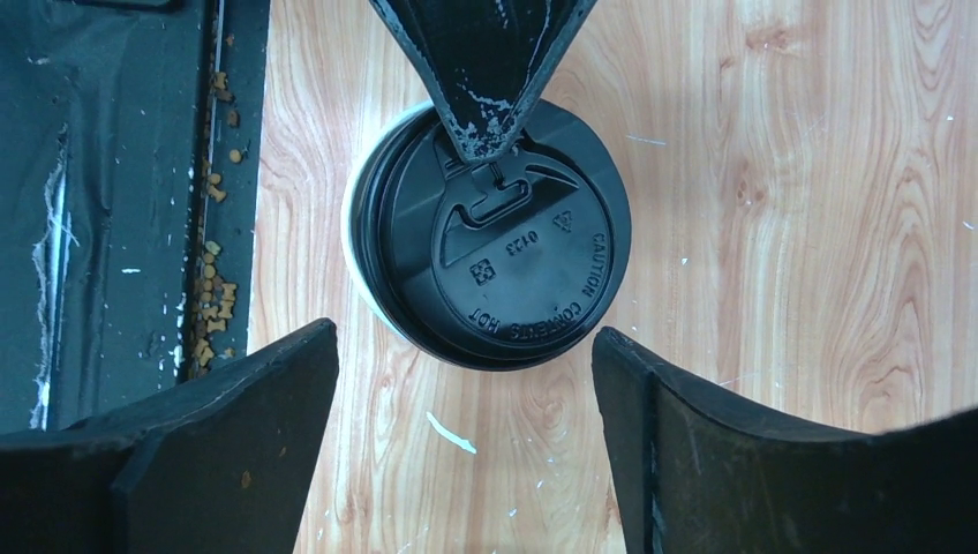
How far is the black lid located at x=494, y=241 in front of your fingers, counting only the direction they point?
21 millimeters
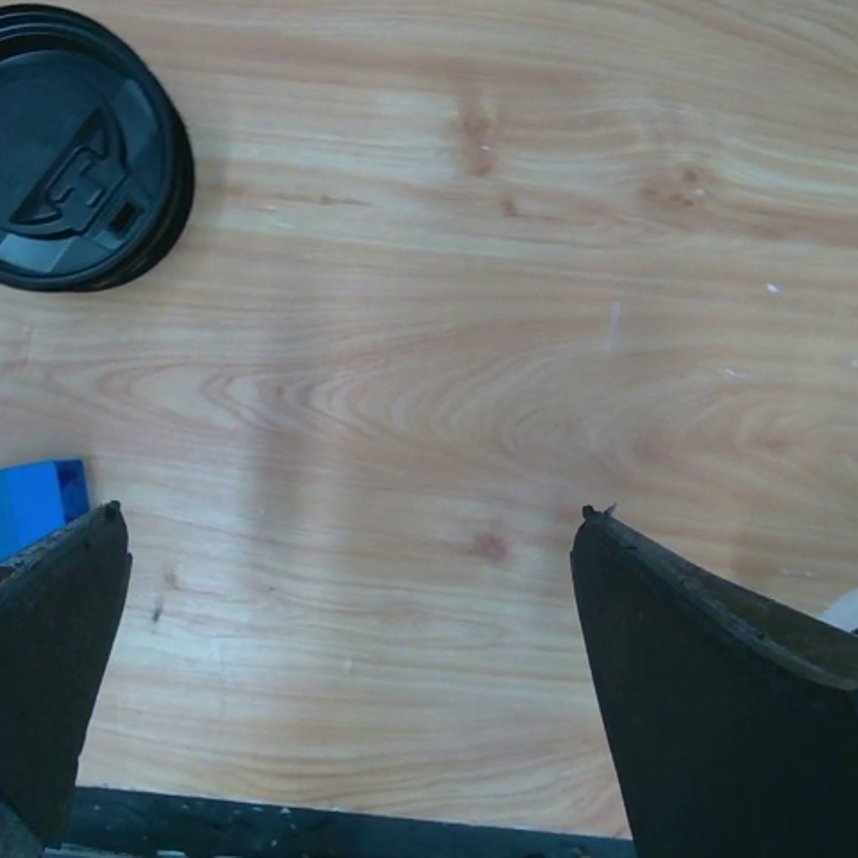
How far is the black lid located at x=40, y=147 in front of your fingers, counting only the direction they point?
163 millimeters
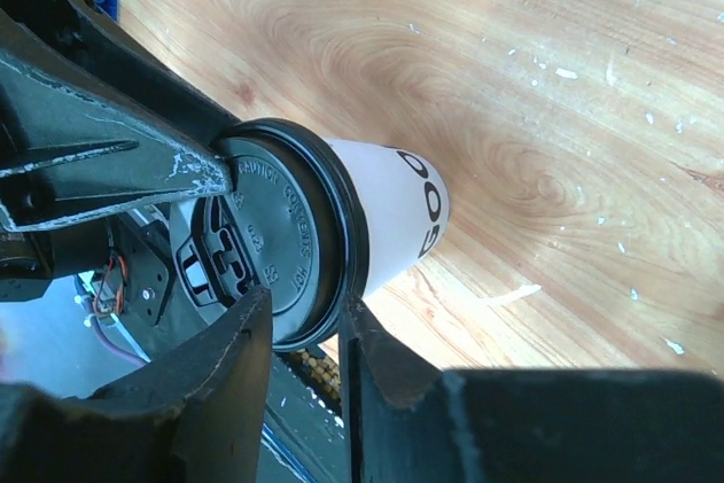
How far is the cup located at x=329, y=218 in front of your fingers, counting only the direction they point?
28 millimeters
